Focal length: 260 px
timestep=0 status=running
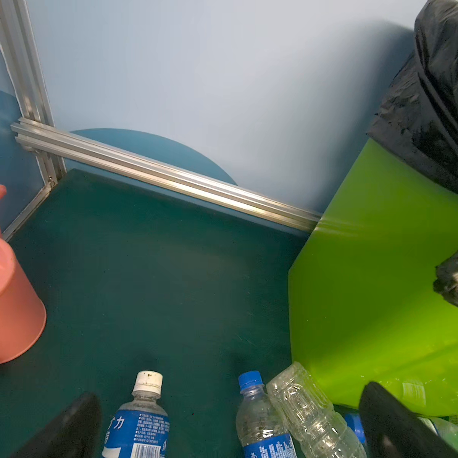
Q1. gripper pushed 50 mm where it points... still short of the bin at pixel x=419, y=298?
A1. yes

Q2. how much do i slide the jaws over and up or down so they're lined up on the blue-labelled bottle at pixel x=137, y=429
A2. left 85 mm; down 173 mm

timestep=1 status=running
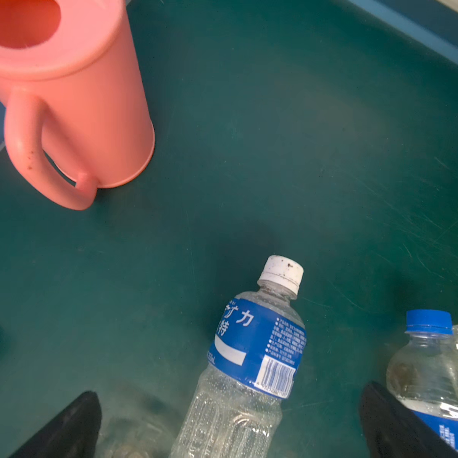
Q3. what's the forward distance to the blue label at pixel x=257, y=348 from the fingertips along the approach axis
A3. ~58 mm

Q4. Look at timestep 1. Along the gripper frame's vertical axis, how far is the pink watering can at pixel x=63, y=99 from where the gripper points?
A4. up 92 mm

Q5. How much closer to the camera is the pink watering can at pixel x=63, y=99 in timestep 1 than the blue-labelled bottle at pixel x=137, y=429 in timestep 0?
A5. 111 mm

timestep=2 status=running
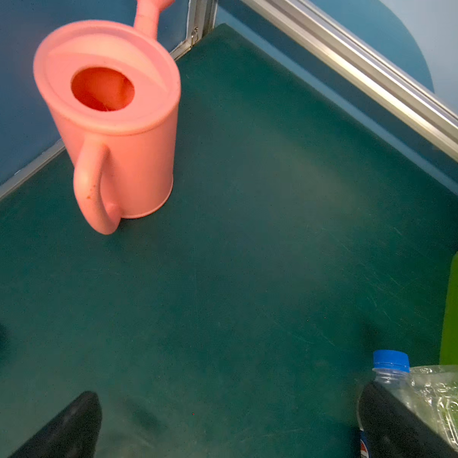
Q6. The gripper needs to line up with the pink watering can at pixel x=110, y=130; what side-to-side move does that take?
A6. left 72 mm

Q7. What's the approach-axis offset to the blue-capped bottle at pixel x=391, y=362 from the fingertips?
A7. ~108 mm

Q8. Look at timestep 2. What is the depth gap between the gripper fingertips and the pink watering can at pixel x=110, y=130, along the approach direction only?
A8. ~117 mm

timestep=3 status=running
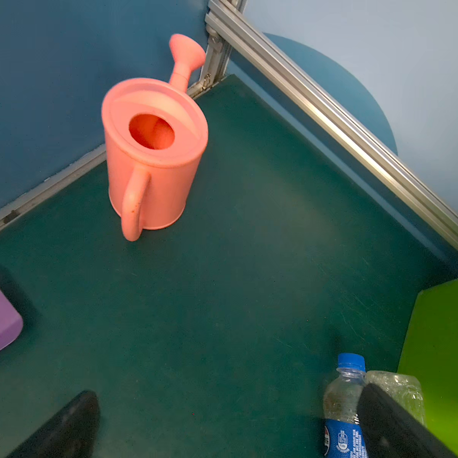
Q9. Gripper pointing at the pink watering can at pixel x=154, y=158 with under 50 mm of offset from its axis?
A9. no

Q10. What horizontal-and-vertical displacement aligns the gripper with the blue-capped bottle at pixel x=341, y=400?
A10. right 131 mm; down 183 mm

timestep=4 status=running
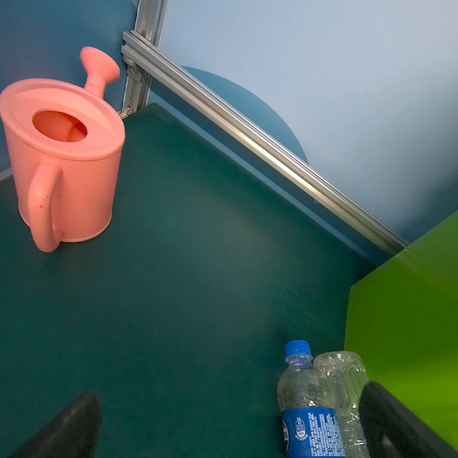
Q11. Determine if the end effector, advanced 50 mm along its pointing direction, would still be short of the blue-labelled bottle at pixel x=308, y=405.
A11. yes

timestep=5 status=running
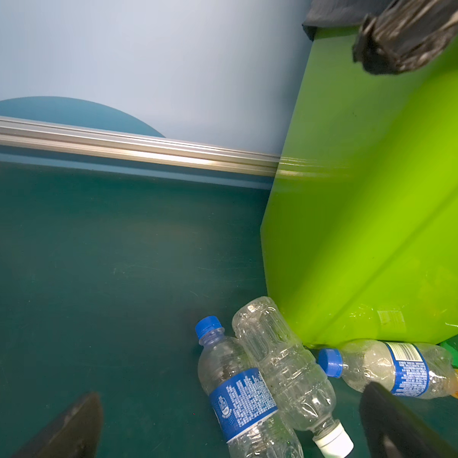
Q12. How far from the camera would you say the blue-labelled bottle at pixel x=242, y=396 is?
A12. ~235 mm

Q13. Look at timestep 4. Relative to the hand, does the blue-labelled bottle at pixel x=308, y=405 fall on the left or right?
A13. right

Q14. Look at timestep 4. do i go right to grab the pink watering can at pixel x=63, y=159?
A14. no

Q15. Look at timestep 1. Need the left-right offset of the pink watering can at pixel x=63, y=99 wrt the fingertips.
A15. left 86 mm

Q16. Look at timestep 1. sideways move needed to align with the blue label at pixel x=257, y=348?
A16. right 21 mm

